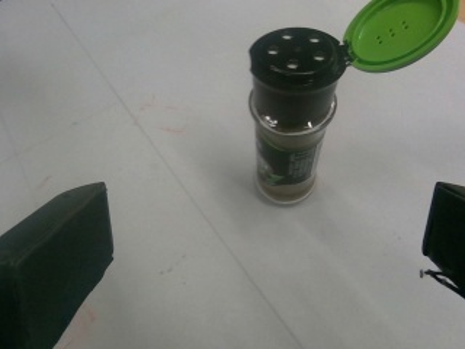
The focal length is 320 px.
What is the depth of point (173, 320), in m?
0.18
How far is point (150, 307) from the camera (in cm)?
18.1
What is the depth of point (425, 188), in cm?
20.7
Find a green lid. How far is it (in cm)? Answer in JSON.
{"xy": [400, 28], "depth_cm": 12.3}
